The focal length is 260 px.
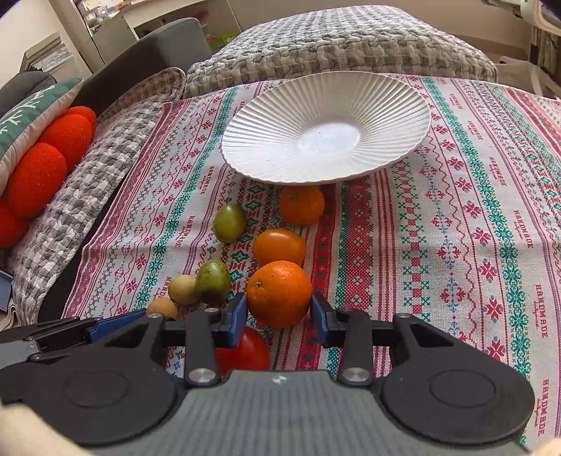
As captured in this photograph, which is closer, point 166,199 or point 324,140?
point 324,140

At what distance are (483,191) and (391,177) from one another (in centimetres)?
9.0

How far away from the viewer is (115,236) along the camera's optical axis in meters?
0.29

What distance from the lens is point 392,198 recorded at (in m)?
0.20

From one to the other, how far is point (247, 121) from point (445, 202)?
22.5cm

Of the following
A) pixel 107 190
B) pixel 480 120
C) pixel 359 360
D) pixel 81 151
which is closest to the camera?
pixel 359 360

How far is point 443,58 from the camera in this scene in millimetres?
283

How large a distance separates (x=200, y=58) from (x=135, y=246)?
51.7 cm

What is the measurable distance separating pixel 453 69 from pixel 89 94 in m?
0.88

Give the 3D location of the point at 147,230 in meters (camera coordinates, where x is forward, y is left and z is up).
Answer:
(0.274, 0.150, 0.009)

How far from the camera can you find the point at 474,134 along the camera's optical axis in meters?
0.21

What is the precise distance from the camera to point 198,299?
192 millimetres

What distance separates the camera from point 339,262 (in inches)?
7.30

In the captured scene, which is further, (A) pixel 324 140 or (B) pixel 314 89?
(B) pixel 314 89

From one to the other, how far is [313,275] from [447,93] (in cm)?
32.3

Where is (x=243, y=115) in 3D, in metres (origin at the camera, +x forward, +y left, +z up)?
(0.281, 0.041, 0.144)

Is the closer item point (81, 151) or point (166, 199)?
point (166, 199)

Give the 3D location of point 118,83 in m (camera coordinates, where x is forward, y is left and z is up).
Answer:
(0.494, 0.413, 0.401)

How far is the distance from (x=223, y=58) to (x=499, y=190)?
0.49 m

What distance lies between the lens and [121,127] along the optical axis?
405mm

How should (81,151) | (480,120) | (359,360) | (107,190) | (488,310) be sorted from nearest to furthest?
(359,360)
(488,310)
(480,120)
(107,190)
(81,151)

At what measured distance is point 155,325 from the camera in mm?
80

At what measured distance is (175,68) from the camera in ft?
1.42
